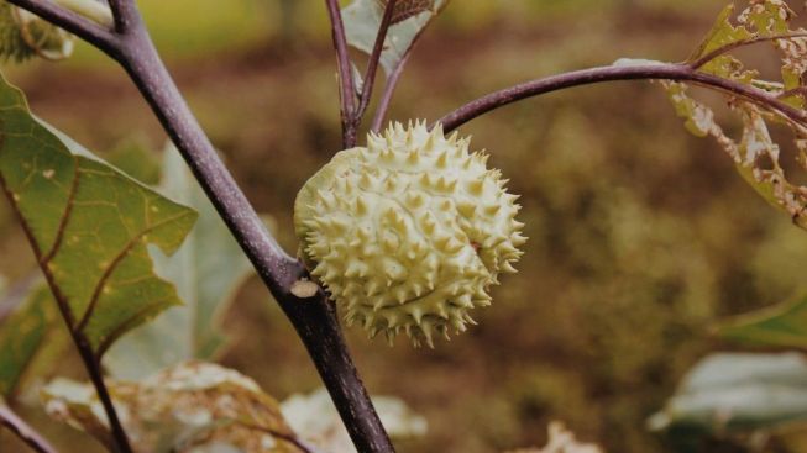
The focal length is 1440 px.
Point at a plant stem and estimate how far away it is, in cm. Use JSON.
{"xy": [393, 84], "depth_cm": 28.2}
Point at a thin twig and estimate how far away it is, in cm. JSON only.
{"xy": [613, 75], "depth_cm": 25.6}
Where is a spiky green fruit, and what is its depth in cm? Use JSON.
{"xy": [408, 231], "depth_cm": 24.9}
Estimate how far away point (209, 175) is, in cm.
24.8
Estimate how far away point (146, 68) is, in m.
0.254
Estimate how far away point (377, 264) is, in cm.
24.7
